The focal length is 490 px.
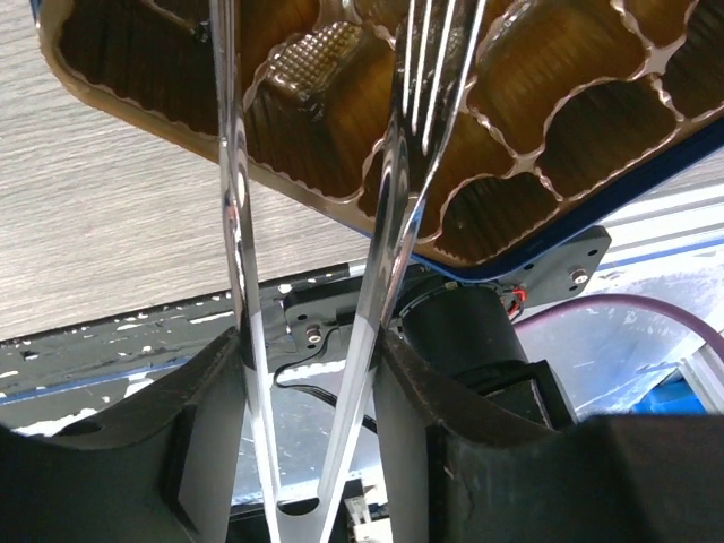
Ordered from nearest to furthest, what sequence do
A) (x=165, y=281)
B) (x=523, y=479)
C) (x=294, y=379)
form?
1. (x=523, y=479)
2. (x=165, y=281)
3. (x=294, y=379)

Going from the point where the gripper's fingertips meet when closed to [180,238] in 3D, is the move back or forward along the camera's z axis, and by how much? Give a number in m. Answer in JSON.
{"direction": "forward", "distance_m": 0.083}

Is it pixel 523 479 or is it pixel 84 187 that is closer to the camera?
pixel 523 479

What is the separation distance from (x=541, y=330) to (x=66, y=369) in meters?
0.351

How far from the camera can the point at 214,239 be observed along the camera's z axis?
0.776 feet

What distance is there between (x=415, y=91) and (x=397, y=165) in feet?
0.049

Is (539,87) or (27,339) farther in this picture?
(27,339)

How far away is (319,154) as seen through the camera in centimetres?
15.4

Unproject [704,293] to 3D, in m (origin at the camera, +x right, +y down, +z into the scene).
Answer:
(0.275, 0.018, 0.418)

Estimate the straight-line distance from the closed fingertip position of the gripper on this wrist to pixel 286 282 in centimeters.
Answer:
13.5

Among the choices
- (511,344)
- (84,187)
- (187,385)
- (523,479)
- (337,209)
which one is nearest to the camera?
(523,479)

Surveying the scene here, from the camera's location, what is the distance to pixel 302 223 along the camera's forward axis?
9.56 inches

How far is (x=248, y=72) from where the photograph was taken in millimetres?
116

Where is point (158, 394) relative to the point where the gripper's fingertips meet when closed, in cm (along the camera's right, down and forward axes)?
(-2.1, 0.3, -6.0)

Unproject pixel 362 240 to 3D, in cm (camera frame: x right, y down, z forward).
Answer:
(0.0, -1.7, 26.5)

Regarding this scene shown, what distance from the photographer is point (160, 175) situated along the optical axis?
7.81 inches

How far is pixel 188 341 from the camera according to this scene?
1.007 ft

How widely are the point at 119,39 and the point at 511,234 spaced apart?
0.159 m

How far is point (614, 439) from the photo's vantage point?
0.035 meters

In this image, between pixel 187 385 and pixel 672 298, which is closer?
pixel 187 385

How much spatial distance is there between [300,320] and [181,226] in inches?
4.12

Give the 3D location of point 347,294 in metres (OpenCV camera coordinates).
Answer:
(-0.009, 0.014, 0.291)

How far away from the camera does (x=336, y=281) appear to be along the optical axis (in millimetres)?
290

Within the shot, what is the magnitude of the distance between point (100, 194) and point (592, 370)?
48.4 cm

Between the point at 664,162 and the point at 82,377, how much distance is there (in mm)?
340

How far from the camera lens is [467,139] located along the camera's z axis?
169 millimetres

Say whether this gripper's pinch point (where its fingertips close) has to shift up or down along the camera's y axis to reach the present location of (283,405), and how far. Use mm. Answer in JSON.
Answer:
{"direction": "down", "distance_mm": 95}
